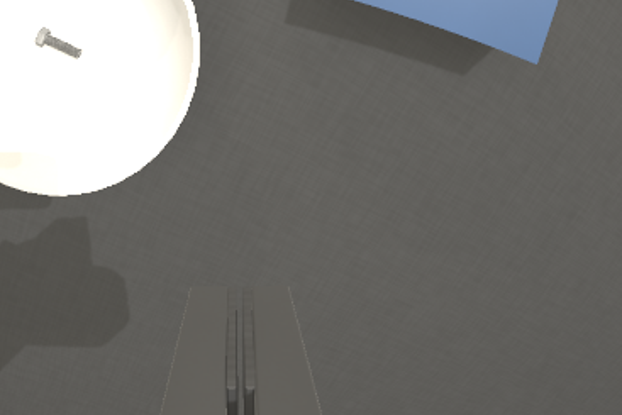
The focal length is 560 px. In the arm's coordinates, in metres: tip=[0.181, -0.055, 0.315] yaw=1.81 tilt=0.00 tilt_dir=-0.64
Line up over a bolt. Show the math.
Bolt: pixel (56, 43)
Where the gripper would land: (239, 83)
Gap right in the picture ≈ -0.095 m
Gap up in the picture ≈ 0.028 m
Picture right, in the arm's axes = (cos(yaw), sin(yaw)) = (cos(1.81), sin(1.81)) = (-0.237, 0.972)
Picture up, in the arm's axes = (-sin(yaw), cos(yaw)) = (-0.972, -0.237)
Move = gap right × picture right + gap up × picture up = -0.095 × (-0.237, 0.972) + 0.028 × (-0.972, -0.237) = (-0.005, -0.099) m
Target = tip + move = (0.181, -0.055) + (-0.005, -0.099) = (0.176, -0.154) m
Length of the move = √((-0.005)² + (-0.099)²) = 0.099 m
Lined up before moving (within 0.02 m)? 0.099 ≥ 0.02, so no
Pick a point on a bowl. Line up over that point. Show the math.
Bowl: pixel (48, 90)
Where the gripper would land: (239, 83)
Gap right in the picture ≈ -0.105 m
Gap up in the picture ≈ 0.001 m
Picture right, in the arm's axes = (cos(yaw), sin(yaw)) = (cos(1.81), sin(1.81)) = (-0.237, 0.972)
Picture up, in the arm's axes = (-sin(yaw), cos(yaw)) = (-0.972, -0.237)
Move = gap right × picture right + gap up × picture up = -0.105 × (-0.237, 0.972) + 0.001 × (-0.972, -0.237) = (0.024, -0.102) m
Target = tip + move = (0.181, -0.055) + (0.024, -0.102) = (0.205, -0.157) m
Length of the move = √(0.024² + (-0.102)²) = 0.105 m
Lined up before moving (within 0.02 m)? 0.105 ≥ 0.02, so no
